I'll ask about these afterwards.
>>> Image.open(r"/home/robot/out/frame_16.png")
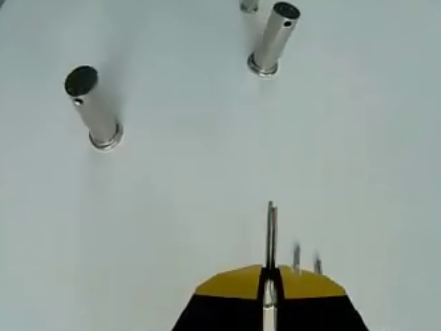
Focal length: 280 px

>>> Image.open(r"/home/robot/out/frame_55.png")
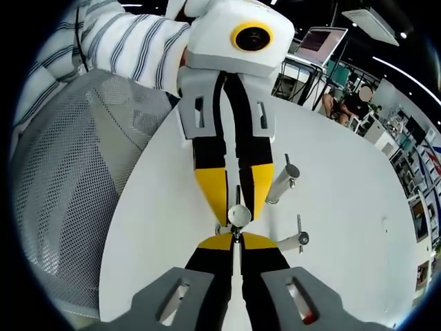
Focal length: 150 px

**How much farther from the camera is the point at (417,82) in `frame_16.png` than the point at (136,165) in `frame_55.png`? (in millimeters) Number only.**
72

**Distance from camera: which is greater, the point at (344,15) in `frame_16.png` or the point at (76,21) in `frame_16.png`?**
point at (344,15) in `frame_16.png`

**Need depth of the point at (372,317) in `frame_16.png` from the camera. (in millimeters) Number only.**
173

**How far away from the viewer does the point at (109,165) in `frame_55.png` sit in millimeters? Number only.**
177

